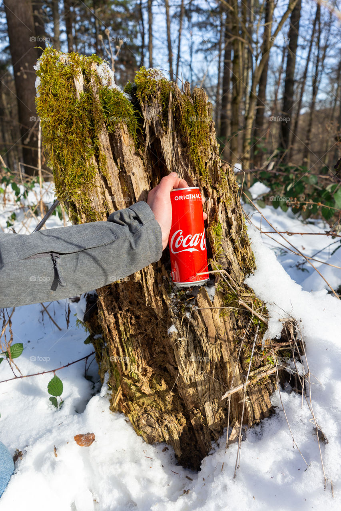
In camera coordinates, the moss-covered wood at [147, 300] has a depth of 56.3 centimeters.
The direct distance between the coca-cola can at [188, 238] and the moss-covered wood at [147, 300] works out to 13.8 centimeters.
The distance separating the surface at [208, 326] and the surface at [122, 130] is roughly 33.1 centimeters.
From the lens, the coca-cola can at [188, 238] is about 49.0 centimeters away.
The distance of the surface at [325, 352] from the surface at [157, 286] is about 28.2 centimeters.
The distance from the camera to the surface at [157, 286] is 55.3 centimeters.
